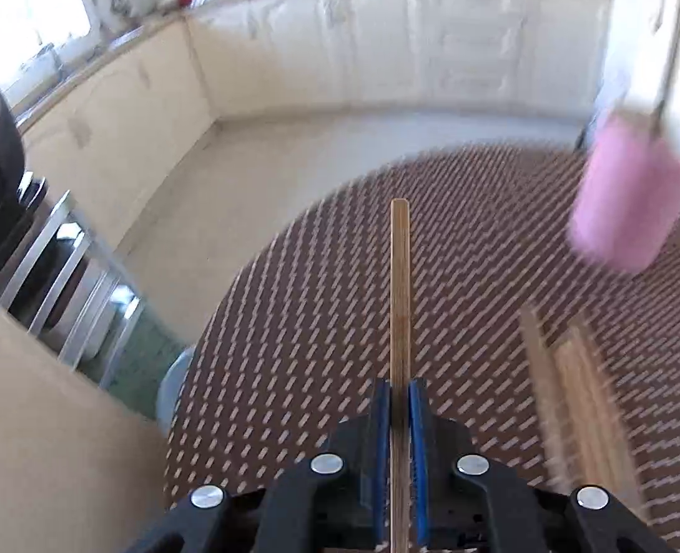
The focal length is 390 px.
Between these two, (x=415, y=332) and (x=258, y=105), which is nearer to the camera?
(x=415, y=332)

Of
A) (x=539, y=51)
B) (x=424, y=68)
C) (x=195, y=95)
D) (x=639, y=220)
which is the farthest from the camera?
(x=195, y=95)

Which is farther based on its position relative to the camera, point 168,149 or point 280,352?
point 168,149

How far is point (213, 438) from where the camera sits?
8.25 inches

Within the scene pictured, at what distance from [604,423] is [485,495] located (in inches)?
6.23

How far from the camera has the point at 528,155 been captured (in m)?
0.33

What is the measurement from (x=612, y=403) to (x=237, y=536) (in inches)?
8.02

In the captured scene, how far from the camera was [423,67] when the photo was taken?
1.50 meters

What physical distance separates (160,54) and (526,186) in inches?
70.23

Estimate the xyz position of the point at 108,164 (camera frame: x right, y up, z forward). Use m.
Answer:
(-0.924, 0.440, 1.278)

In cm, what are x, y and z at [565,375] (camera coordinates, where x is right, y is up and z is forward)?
(12.7, -5.6, 18.8)

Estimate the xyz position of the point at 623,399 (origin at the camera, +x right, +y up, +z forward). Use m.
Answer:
(0.158, -0.070, 0.168)

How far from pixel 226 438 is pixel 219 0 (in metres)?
1.90

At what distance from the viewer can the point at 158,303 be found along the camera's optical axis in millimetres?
1214

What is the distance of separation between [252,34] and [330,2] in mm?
403

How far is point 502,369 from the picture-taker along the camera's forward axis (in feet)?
0.66

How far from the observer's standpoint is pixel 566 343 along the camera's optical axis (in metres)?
0.20

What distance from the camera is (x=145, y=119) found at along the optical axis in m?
1.44

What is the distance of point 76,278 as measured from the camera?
651 millimetres

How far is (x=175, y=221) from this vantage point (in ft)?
4.89

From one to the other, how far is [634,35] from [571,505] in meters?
1.48

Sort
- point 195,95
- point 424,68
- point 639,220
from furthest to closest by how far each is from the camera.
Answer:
point 195,95 → point 424,68 → point 639,220

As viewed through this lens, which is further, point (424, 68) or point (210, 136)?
point (210, 136)
